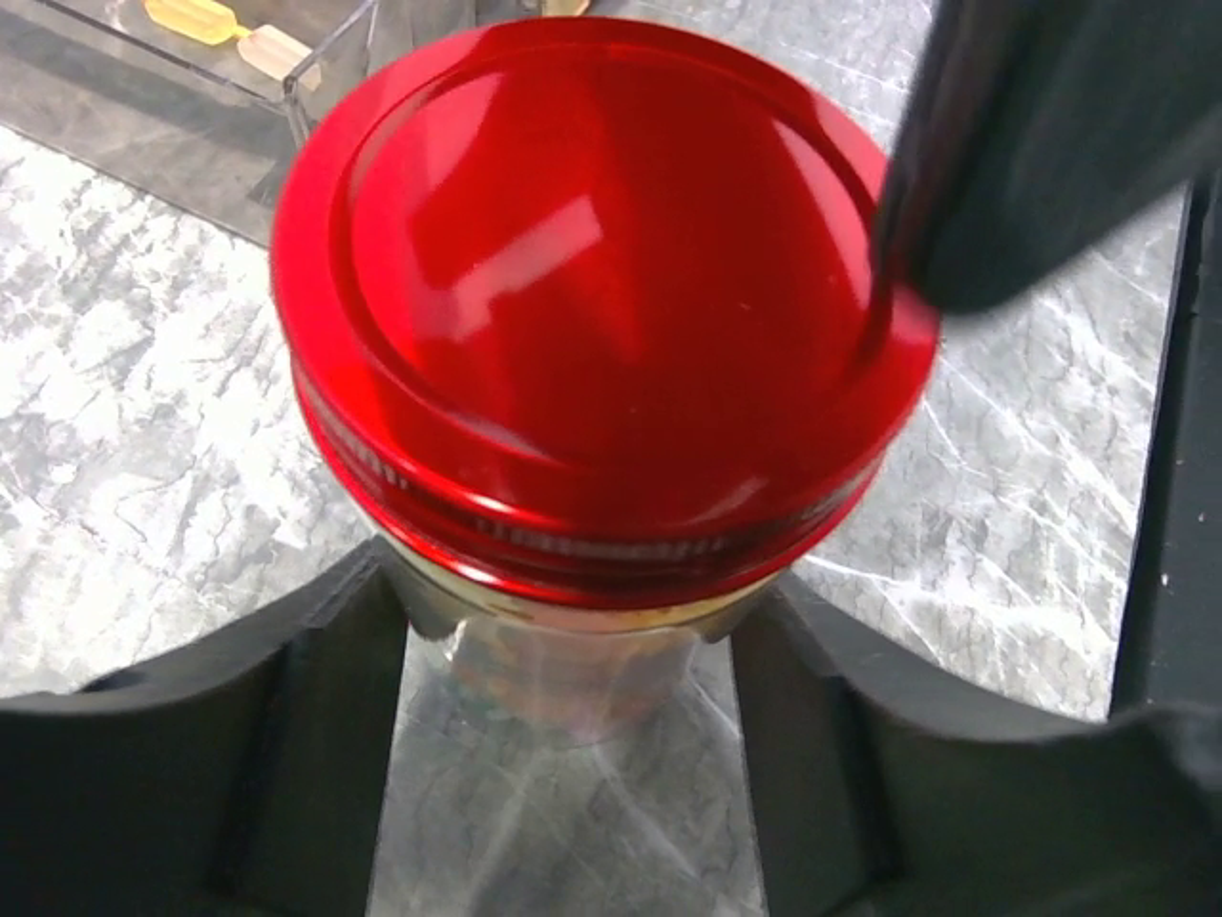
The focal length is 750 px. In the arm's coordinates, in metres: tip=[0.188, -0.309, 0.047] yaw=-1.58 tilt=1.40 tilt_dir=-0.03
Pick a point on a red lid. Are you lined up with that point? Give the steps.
Red lid: pixel (596, 367)
Going straight down, the gripper lands at: (578, 552)
Offset right in the image: about -0.006 m (measured parallel to the ground, though from here the point appears right of the landing spot)
Offset up in the image: about -0.022 m (measured parallel to the ground, though from here the point appears above the landing spot)
Image right, in the arm's axes = (cos(yaw), sin(yaw)) = (cos(-1.58), sin(-1.58)) = (-0.009, -1.000)
Image up, in the arm's axes = (-sin(yaw), cos(yaw)) = (1.000, -0.009)
Move = offset right * image right + offset up * image up = -0.006 * (-0.009, -1.000) + (-0.022) * (1.000, -0.009) = (-0.022, 0.006) m
New position = tip + move = (0.188, -0.309) + (-0.022, 0.006) = (0.166, -0.303) m
Distance to move = sqrt((-0.022)^2 + 0.006^2) = 0.023 m
Lined up (within 0.02 m)? 0.023 >= 0.02, so no
